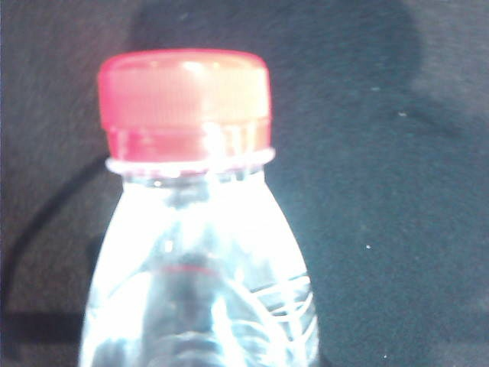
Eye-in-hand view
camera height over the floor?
10.3 centimetres.
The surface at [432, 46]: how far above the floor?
0.0 centimetres.
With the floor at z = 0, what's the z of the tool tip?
1.9 centimetres.
